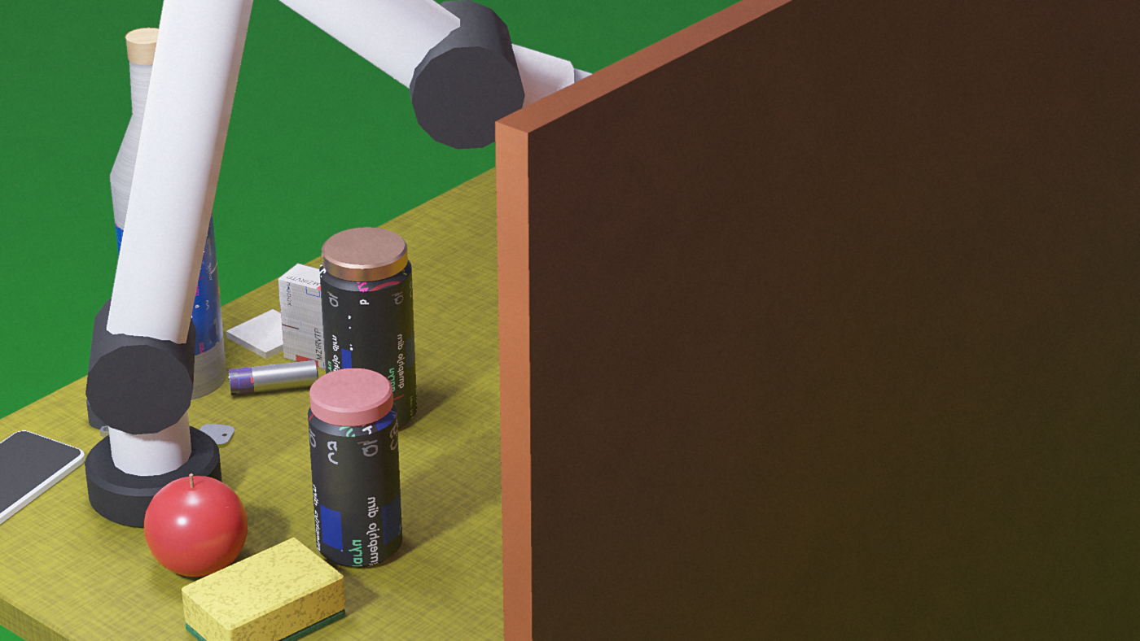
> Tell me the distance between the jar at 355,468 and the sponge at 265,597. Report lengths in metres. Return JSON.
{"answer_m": 0.11}
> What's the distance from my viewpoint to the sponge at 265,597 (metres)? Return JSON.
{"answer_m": 1.55}
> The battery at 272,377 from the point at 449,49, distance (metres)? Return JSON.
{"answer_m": 0.43}
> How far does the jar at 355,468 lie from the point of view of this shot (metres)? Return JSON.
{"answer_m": 1.59}
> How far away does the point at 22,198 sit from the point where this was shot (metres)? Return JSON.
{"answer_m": 3.60}
